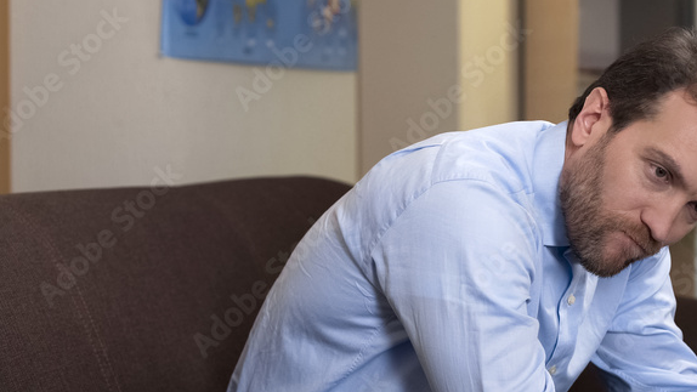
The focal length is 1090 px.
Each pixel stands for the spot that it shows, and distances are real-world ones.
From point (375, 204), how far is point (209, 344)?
1.66ft

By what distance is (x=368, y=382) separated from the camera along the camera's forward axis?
4.56 feet

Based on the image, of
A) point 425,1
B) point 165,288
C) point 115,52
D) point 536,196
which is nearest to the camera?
point 536,196

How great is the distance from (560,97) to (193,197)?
2437 millimetres

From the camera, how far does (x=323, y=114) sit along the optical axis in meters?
3.39

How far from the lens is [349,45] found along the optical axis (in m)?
3.52

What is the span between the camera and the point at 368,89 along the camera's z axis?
3751mm

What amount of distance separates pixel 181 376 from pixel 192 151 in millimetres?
1297

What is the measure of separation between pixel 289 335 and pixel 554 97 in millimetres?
2862

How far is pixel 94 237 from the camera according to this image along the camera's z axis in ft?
5.33

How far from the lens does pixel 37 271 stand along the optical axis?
4.86 feet

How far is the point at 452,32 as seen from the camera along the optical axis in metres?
3.73

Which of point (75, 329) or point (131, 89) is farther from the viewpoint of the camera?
point (131, 89)

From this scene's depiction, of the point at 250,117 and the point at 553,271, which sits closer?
the point at 553,271

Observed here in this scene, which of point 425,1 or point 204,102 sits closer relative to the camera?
point 204,102

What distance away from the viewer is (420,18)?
3.74 metres

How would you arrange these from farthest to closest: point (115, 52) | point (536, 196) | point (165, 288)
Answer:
point (115, 52), point (165, 288), point (536, 196)

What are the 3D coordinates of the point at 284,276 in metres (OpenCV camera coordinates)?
(-0.08, 0.11, 1.45)

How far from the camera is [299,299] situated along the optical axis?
1.39 metres

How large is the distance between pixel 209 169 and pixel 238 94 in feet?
0.76

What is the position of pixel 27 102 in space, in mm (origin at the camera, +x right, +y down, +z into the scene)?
(-708, -206, 2434)

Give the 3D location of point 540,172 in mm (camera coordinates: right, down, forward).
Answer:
(247, -30, 1396)

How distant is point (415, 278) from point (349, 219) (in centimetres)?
16
